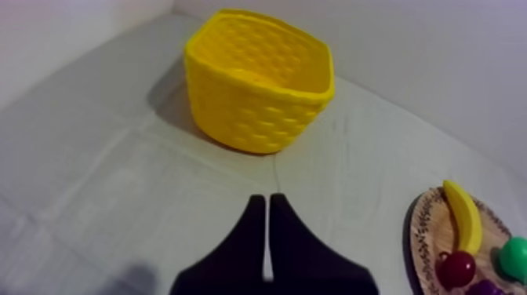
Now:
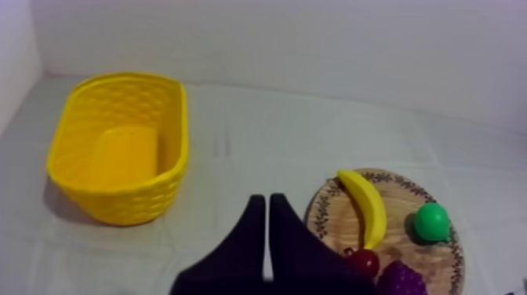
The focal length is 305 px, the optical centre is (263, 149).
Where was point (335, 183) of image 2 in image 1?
[438, 191]
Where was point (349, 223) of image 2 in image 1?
[445, 232]
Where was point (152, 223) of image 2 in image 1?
[262, 158]
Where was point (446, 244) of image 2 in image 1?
[522, 286]
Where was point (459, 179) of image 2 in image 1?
out of view
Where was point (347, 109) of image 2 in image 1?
[449, 142]
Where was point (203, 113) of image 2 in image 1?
hidden
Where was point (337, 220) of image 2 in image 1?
[437, 223]
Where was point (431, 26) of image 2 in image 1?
out of view
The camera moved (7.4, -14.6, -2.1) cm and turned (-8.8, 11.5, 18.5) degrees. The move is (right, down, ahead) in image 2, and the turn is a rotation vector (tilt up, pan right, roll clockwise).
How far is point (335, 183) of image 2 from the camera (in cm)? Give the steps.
Same point in image 1: (438, 191)
Lens distortion: too large to triangulate
Depth by eye ~ 53.2 cm
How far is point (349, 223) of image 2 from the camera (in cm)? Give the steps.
Same point in image 1: (445, 232)
Lens distortion: too large to triangulate
Depth by eye ~ 48.9 cm
